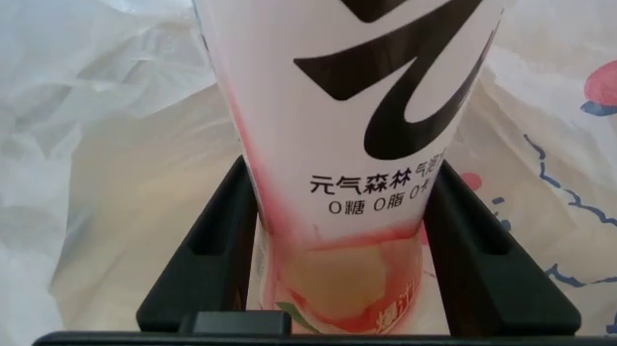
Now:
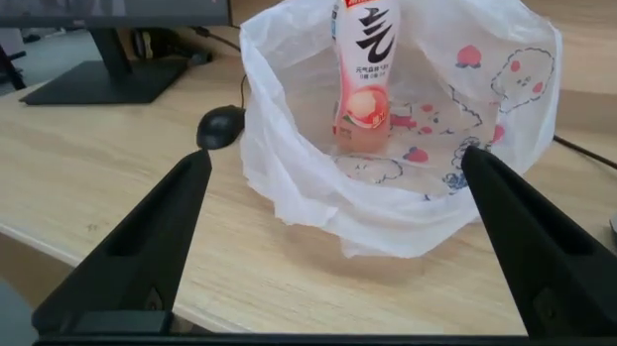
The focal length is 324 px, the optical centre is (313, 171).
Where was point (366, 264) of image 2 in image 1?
out of view
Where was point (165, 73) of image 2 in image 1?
out of view
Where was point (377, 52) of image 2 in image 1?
[410, 115]
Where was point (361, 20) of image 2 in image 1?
out of view
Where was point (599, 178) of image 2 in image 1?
out of view
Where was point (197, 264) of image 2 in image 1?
out of view
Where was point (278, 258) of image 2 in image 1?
out of view
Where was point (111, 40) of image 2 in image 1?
out of view
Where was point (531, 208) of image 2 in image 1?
on the gripper
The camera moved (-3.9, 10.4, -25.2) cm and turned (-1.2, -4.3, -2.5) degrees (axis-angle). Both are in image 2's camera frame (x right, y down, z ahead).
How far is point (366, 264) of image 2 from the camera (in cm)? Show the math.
In image 1: out of view, so can't triangulate
Depth by eye ≈ 26.4 cm
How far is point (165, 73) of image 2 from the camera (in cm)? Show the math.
In image 1: out of view, so can't triangulate
Depth by eye ≈ 59.7 cm
